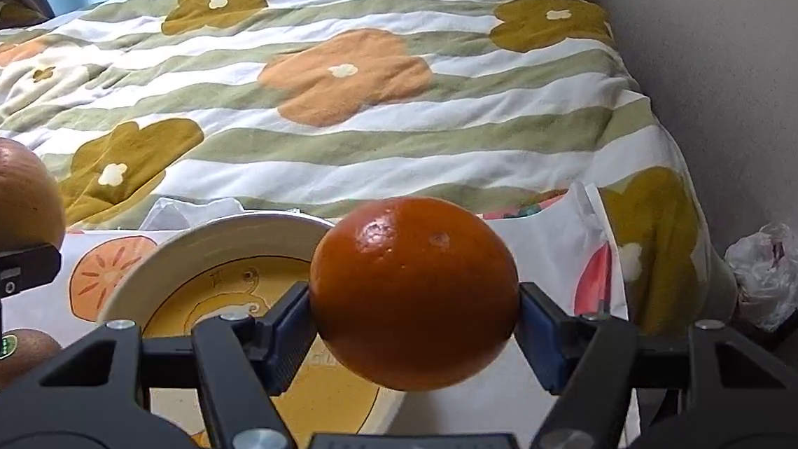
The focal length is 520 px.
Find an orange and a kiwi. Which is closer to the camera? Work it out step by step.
Orange: at (411, 282), depth ≈ 11.8 cm
Kiwi: at (26, 349), depth ≈ 26.1 cm
Comparison: 11.8 < 26.1
Answer: orange
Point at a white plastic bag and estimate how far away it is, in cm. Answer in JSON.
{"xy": [773, 263], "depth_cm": 61.5}
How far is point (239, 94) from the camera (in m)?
0.831
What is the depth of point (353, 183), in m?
0.680
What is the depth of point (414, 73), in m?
0.856
